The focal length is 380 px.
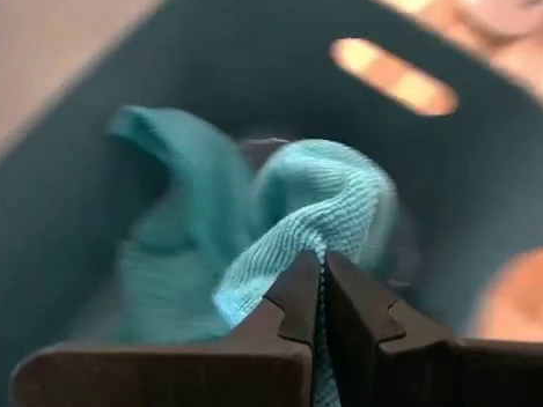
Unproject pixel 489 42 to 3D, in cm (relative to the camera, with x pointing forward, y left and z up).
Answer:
(30.9, -18.6, 13.8)

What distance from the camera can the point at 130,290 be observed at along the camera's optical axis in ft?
0.68

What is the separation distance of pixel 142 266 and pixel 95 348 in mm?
180

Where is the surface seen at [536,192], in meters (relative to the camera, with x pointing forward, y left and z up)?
(0.158, -0.117, 0.005)

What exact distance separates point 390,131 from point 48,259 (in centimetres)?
18.2

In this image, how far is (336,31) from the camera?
0.570 ft

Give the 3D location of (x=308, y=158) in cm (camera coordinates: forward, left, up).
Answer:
(12.8, -1.3, 1.5)

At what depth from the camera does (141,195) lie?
19.1 centimetres

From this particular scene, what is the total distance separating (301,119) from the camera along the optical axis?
22.1 centimetres

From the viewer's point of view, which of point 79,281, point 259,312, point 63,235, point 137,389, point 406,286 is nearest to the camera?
point 137,389

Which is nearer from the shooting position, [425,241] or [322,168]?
[322,168]

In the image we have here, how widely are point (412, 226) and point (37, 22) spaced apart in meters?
0.31

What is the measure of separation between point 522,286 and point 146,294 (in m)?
0.24

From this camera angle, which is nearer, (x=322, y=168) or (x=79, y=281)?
(x=322, y=168)

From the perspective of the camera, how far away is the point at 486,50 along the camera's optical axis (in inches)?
12.05

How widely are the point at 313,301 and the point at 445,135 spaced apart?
156 mm

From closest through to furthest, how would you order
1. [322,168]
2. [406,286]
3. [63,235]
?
[322,168], [63,235], [406,286]

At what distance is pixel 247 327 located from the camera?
0.06 m

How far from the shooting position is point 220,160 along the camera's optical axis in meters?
0.17

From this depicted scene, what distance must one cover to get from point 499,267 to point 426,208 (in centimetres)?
7.4

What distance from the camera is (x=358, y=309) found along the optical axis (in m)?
0.07

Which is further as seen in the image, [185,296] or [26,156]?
[185,296]

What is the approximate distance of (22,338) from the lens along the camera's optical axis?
0.18 metres
